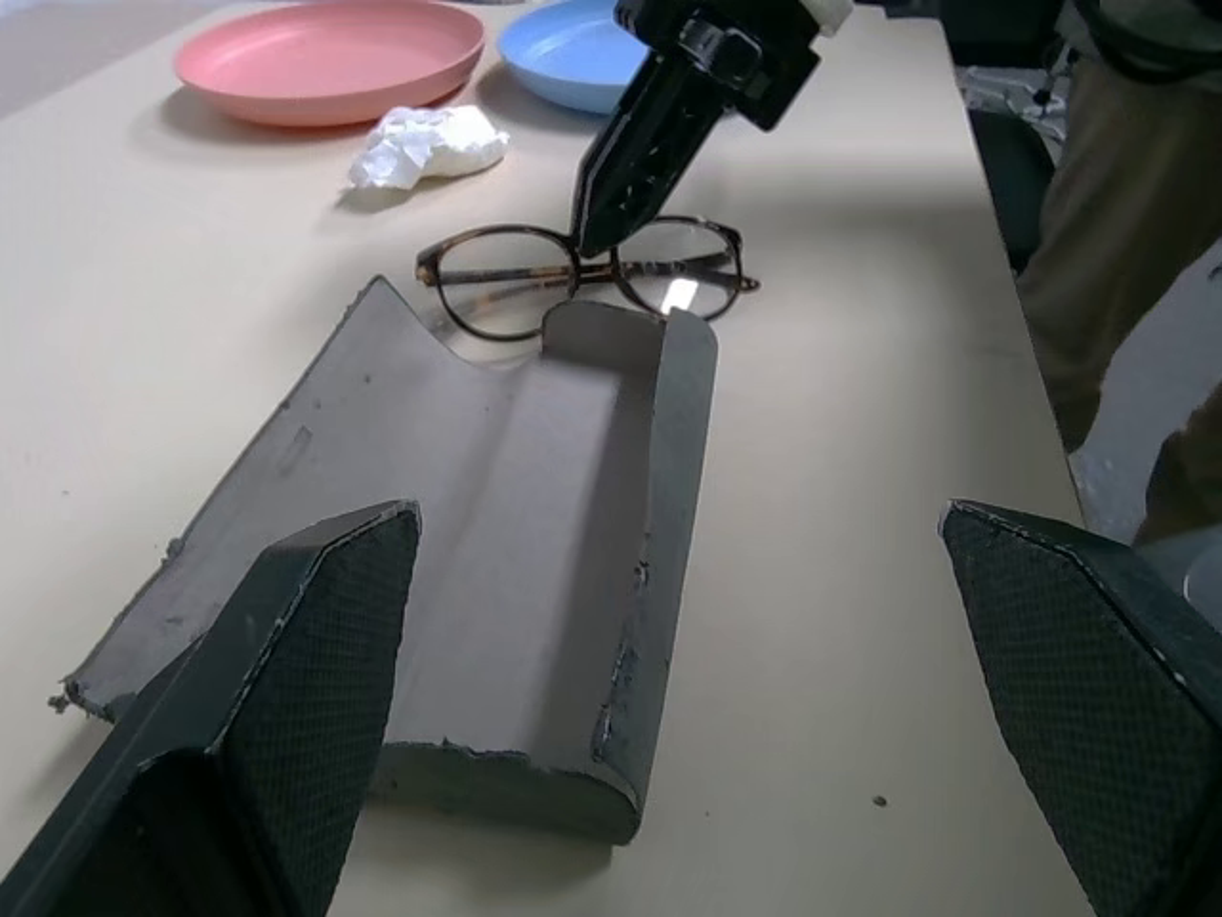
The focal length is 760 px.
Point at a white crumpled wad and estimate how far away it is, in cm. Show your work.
Position in the image: (430, 144)
Edges: (366, 150), (509, 145)
Size in the image = √((509 − 366)² + (150 − 145)²) = 143 px
True size ≈ 7.6 cm
Distance from the camera = focal length × true size ÷ size in the image = 760 × 7.6 ÷ 143 = 40.4 cm
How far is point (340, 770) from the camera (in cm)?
7.4
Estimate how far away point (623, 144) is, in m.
0.257
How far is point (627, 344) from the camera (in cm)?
25.1
